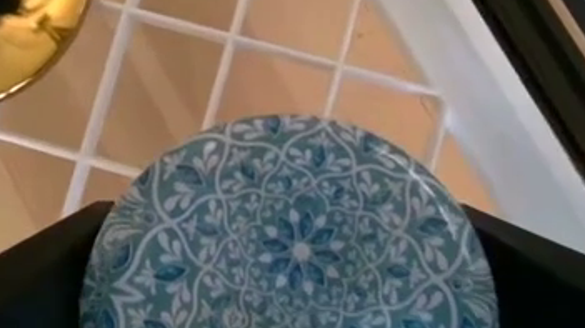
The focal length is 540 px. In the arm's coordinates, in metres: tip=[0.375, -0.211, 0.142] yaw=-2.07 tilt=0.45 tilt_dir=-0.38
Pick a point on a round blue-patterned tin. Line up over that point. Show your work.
Round blue-patterned tin: at (285, 280)
Where the gripper would land: (287, 229)
Error right in the picture ≈ -0.002 m
Error up in the picture ≈ -0.005 m
Picture right, in the arm's axes = (cos(yaw), sin(yaw)) = (cos(-2.07), sin(-2.07)) = (-0.479, -0.878)
Picture up, in the arm's axes = (-sin(yaw), cos(yaw)) = (0.878, -0.479)
Move = error right × picture right + error up × picture up = -0.002 × (-0.479, -0.878) + (-0.005) × (0.878, -0.479) = (-0.003, 0.004) m
New position = tip + move = (0.375, -0.211) + (-0.003, 0.004) = (0.372, -0.207) m
Distance to move = √((-0.003)² + 0.004²) = 0.005 m
Lined up already (within 0.02 m)? 0.005 < 0.02, so yes
